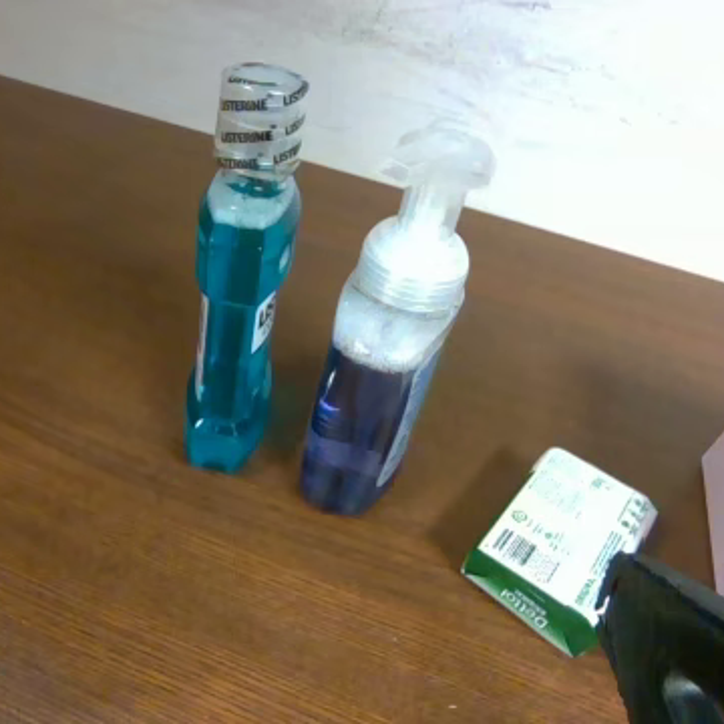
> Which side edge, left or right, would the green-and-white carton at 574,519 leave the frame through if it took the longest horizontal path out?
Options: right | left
left
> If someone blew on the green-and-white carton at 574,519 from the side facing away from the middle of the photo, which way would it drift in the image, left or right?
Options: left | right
left
